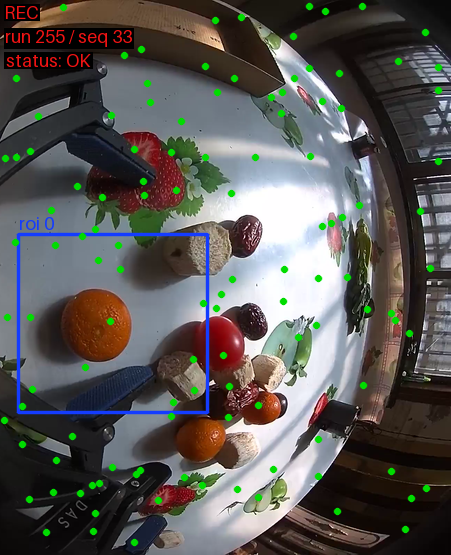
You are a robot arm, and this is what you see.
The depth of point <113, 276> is 103 mm.
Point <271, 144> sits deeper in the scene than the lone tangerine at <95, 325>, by 106 mm.
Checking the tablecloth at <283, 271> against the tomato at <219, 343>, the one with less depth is the tomato.
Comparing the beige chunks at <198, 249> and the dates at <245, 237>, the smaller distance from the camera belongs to the beige chunks.
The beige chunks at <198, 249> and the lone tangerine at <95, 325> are 61 mm apart.
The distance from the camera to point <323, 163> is 255 mm.
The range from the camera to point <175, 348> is 123 mm.
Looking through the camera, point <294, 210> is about 196 mm away.
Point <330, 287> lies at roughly 248 mm from the camera.
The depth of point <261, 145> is 171 mm.
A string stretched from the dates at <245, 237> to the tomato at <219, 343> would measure 67 mm.
